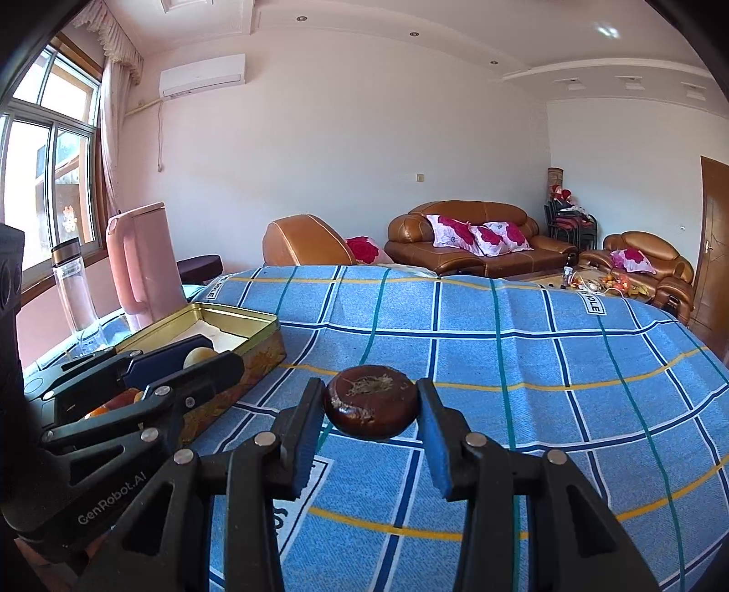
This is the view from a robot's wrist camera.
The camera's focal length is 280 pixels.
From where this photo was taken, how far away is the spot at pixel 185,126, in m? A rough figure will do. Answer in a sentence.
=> The distance between the lens and the spot at pixel 185,126 is 1.6 m.
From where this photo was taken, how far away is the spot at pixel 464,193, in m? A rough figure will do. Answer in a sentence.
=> The distance between the lens and the spot at pixel 464,193 is 2.8 m.
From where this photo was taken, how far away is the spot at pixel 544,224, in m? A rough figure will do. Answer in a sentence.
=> The distance between the lens and the spot at pixel 544,224 is 3.3 m.
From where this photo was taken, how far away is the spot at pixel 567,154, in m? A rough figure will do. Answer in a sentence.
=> The distance between the lens and the spot at pixel 567,154 is 2.8 m.
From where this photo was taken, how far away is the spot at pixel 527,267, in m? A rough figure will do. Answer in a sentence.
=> The distance between the lens and the spot at pixel 527,267 is 2.2 m.
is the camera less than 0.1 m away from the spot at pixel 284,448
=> Yes.
